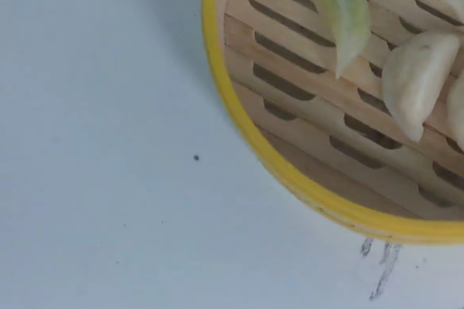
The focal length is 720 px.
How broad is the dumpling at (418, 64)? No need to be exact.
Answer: about 3 cm
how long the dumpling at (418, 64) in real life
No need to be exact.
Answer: about 5 cm
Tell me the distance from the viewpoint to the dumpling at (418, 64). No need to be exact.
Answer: about 33 cm
